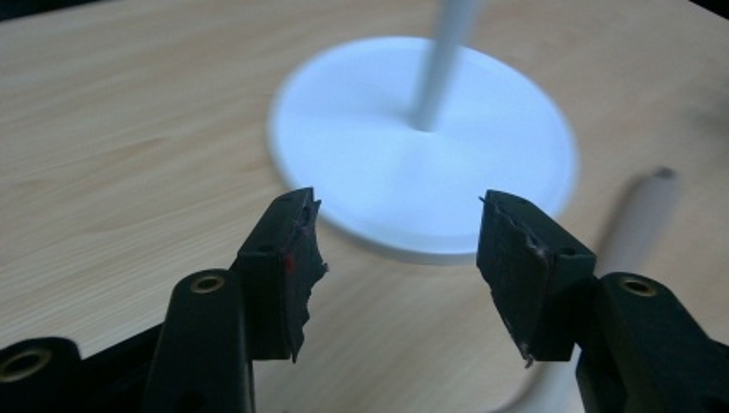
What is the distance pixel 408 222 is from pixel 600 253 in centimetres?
11.9

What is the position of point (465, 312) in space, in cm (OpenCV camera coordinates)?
(5.3, 5.6, 19.8)

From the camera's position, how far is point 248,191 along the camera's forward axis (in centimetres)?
23.4

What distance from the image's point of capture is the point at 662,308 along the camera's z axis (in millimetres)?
62

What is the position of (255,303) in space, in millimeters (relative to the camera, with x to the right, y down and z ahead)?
(-22, 20, 76)

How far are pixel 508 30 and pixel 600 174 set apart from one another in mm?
182

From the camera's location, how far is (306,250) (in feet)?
0.29

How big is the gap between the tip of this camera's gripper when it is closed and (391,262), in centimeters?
10.2

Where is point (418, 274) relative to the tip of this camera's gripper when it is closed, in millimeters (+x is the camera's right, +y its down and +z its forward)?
(21, 30, 96)

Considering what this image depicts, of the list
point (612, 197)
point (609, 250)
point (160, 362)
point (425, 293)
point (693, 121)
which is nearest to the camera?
point (160, 362)

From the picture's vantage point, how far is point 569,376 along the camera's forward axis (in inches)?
7.18

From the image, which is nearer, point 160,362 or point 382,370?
point 160,362

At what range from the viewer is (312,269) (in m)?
0.09

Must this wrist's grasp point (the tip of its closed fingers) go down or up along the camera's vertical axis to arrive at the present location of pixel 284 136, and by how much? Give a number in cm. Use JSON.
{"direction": "up", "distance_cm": 5.3}

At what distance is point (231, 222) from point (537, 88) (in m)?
0.25

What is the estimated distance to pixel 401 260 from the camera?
21.3 cm

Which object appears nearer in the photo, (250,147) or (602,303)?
(602,303)

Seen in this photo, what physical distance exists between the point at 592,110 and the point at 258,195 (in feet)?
0.88

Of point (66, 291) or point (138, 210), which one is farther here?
point (138, 210)

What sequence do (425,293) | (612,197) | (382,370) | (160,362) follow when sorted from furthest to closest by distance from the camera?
(612,197) > (425,293) > (382,370) > (160,362)

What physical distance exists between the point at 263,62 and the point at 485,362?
0.896 feet

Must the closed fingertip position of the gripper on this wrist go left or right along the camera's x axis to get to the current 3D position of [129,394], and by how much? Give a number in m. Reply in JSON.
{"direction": "left", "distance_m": 0.048}

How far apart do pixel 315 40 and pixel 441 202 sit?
0.20 metres

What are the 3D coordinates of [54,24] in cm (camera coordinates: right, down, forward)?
(-26.8, -15.7, 32.1)

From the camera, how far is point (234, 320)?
0.200 feet

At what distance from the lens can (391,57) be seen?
1.003 ft

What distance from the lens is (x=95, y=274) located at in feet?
0.65
